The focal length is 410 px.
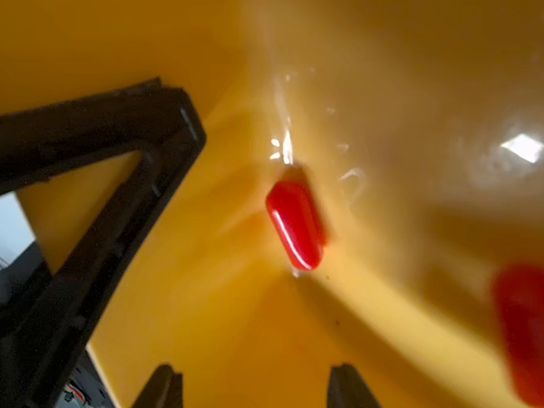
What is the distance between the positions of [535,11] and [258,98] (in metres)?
0.067

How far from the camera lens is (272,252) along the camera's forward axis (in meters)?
0.146

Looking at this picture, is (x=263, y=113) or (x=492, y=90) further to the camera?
(x=263, y=113)

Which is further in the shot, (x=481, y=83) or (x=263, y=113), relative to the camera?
(x=263, y=113)

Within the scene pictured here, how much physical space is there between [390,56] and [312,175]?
0.042 m

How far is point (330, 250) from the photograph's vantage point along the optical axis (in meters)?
0.130

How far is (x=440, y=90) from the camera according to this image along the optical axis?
8.4 centimetres

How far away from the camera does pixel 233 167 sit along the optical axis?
0.122 m

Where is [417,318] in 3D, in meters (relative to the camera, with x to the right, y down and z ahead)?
(0.041, 0.029, 0.122)

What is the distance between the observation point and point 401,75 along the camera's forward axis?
8.7 cm

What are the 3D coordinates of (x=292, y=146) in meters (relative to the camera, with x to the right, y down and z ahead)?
(0.006, -0.016, 0.119)

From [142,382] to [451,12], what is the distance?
0.117 meters

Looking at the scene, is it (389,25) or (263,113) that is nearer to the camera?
(389,25)

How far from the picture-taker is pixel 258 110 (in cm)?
11.6

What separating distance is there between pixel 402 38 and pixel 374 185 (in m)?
0.037

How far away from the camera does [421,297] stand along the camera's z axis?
0.117m

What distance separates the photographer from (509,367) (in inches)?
4.45

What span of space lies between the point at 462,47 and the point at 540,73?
1.3 cm

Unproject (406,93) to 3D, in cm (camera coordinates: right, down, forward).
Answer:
(2.9, -2.3, 8.9)

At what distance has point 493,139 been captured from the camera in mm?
84
